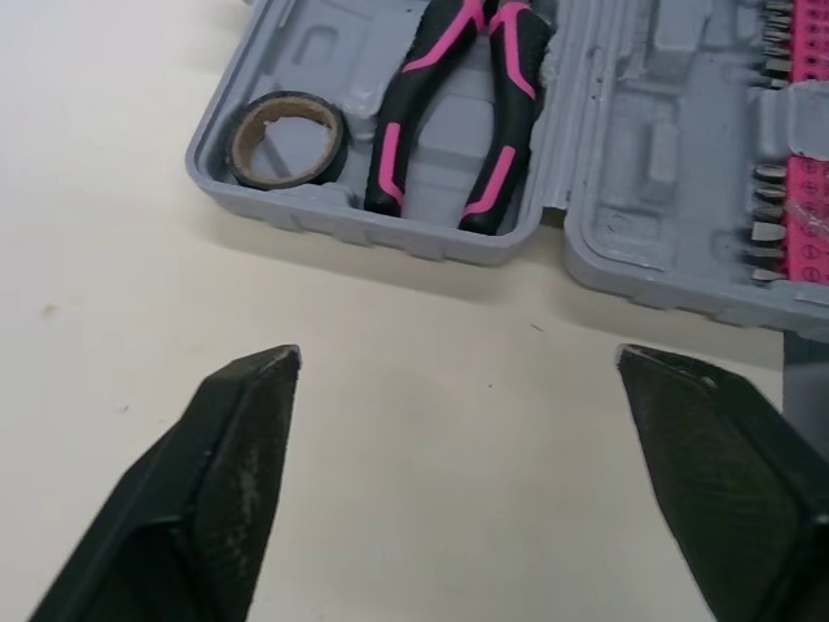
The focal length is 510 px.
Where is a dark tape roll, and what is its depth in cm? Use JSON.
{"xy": [280, 104], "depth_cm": 18.4}
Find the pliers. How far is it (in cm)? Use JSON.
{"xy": [450, 26], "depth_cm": 18.6}
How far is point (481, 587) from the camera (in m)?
0.14
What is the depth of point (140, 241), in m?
0.18
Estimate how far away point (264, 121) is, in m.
0.18
